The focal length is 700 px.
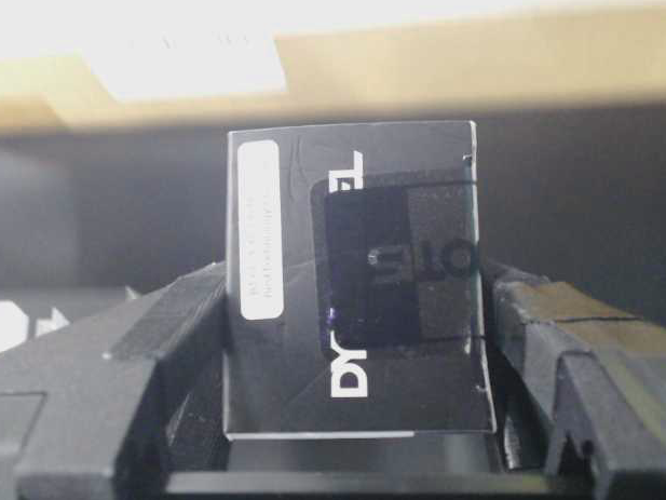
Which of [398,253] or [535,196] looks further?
[535,196]

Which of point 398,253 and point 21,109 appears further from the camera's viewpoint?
point 21,109

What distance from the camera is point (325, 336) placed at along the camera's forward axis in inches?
4.96

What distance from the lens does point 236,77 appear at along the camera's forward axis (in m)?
0.249

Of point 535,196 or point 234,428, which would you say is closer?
point 234,428

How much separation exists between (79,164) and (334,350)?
20.4 centimetres

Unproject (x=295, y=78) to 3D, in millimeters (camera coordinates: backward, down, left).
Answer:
(-251, -61, 13)

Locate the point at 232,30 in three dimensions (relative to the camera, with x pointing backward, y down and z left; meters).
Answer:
(-0.221, -0.069, 0.032)

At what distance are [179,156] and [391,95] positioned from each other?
9.0 cm

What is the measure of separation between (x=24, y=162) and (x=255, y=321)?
208mm

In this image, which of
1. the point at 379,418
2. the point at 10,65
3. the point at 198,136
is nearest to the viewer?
the point at 379,418

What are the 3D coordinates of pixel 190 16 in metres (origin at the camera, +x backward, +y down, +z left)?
(-0.213, -0.071, 0.043)

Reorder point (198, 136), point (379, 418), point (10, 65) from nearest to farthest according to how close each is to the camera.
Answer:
1. point (379, 418)
2. point (10, 65)
3. point (198, 136)

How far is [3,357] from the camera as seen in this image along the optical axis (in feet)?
0.288

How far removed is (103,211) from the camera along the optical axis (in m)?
0.285

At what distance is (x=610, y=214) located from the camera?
10.33 inches

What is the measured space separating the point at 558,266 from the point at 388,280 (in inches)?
5.94

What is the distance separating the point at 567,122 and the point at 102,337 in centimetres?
22.6

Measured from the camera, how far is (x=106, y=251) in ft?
0.917

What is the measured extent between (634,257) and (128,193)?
0.646 ft

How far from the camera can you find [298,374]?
12.5cm

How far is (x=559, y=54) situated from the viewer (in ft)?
0.777

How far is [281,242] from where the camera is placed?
0.130m
